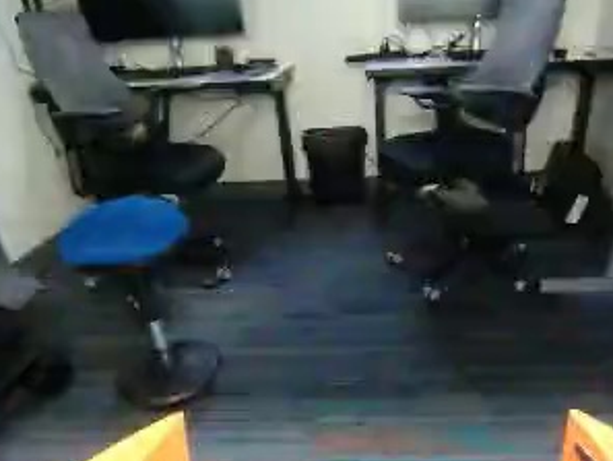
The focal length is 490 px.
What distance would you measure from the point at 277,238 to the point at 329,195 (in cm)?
57.4

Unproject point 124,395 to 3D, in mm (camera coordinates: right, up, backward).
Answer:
(-554, -508, -1516)

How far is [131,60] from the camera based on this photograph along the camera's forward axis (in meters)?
3.232

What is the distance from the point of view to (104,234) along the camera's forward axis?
136.2cm

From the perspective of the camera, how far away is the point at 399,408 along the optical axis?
138.1 cm

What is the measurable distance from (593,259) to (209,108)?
236.8cm

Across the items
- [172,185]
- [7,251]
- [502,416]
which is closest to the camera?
[502,416]

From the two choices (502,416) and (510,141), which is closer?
(502,416)

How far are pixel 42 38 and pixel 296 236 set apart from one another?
1299 mm

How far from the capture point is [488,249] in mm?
2221

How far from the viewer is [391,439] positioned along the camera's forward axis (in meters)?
1.272

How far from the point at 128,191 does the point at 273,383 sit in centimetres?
99.2

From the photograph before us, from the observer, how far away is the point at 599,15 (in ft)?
8.844

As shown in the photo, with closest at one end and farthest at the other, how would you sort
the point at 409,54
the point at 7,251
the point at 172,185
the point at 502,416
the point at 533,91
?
the point at 502,416
the point at 533,91
the point at 172,185
the point at 7,251
the point at 409,54

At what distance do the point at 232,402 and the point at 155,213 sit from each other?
1.961 feet

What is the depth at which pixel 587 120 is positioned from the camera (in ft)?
9.054

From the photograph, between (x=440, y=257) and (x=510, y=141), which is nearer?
(x=510, y=141)

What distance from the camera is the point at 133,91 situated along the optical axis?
8.032 ft

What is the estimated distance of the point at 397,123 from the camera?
10.127 ft

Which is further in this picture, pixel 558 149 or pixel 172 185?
pixel 558 149

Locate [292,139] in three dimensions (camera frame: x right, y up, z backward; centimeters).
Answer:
(-8.1, 54.9, -326.6)

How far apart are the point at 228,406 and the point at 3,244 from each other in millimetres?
1568

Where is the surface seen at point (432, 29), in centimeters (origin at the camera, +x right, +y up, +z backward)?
(70.6, 109.2, -288.5)
